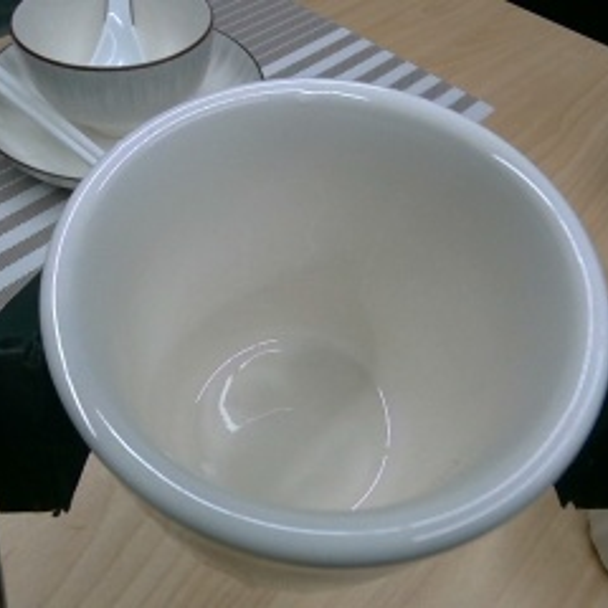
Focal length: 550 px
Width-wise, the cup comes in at 78 millimeters.
